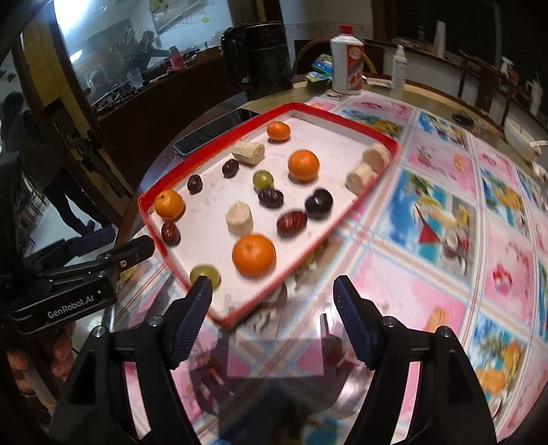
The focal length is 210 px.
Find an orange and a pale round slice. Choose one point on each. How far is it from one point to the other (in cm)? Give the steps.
Orange: pixel (253, 254), depth ≈ 16.2 cm
Pale round slice: pixel (238, 217), depth ≈ 19.1 cm
Difference across the image ≈ 3.4 cm
Depth difference = 19.1 − 16.2 = 2.9 cm
Distance = √(difference across the image² + depth difference²) = √(3.4² + 2.9²) = 4.5 cm
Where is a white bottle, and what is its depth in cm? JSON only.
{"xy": [352, 68], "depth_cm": 35.5}
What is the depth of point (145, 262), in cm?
20.7
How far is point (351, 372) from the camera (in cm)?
12.3
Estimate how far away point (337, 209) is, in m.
0.211
